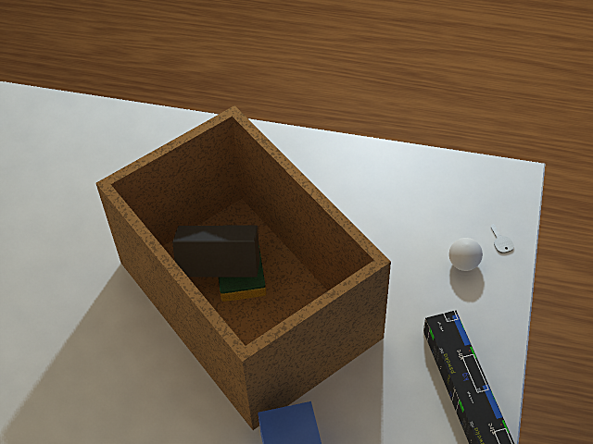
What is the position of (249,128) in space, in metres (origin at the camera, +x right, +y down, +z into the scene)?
(-0.057, -0.115, 1.166)

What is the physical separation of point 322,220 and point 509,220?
308 millimetres

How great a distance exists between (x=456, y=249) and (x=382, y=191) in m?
0.16

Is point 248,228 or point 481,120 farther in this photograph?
point 481,120

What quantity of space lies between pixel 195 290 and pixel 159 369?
181 mm

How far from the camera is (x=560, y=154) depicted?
2.15 meters

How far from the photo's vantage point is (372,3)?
2465 mm

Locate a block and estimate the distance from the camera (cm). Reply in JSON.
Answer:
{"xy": [217, 251], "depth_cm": 116.9}

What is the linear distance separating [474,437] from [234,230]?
0.38 meters

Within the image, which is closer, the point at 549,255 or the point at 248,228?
the point at 248,228

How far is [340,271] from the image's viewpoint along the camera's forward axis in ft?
3.77

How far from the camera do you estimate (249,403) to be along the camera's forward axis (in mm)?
1056

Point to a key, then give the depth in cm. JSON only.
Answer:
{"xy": [501, 241], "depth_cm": 125.8}

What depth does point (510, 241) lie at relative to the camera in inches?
49.49

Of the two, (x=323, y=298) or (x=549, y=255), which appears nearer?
(x=323, y=298)

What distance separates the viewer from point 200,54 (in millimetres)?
2371

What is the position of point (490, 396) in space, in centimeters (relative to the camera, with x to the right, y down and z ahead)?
(22.3, 20.1, 109.3)

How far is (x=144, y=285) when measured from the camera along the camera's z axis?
120.4 centimetres

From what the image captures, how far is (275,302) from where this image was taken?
121.2cm
